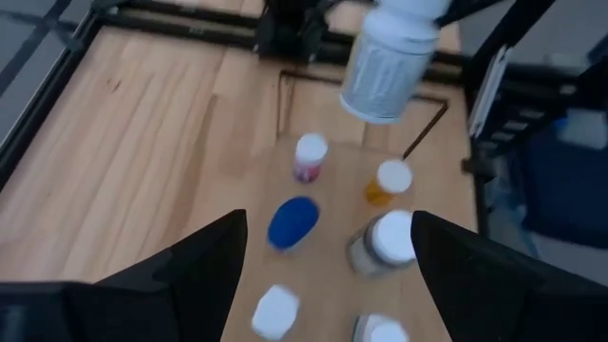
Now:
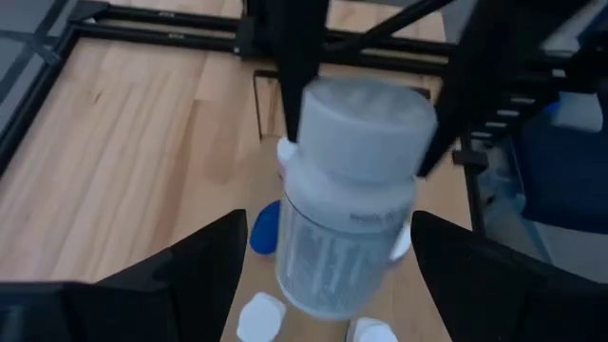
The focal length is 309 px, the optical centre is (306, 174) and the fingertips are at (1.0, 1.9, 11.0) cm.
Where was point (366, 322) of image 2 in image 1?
[376, 319]
